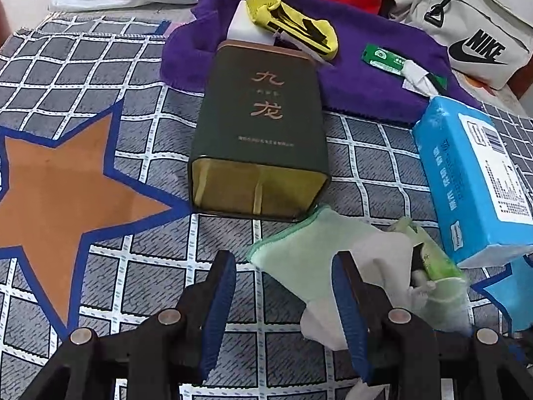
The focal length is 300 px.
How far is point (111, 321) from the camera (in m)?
0.14
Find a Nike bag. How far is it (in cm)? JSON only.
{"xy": [476, 38], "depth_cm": 39.1}
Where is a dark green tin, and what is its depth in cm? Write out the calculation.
Position in the image: (259, 131)
Edges: (196, 124), (326, 139)
Size in pixels = sqrt((326 - 196)^2 + (139 - 124)^2) = 131 px
Real size ≈ 7.6 cm
Distance from the camera = focal length * real size / size in pixels = 300 * 7.6 / 131 = 17.4 cm
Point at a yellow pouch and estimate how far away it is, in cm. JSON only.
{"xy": [294, 28], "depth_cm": 27.8}
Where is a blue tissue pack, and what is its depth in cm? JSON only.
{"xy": [471, 176], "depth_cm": 21.1}
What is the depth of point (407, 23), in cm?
41.5
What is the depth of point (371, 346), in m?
0.07
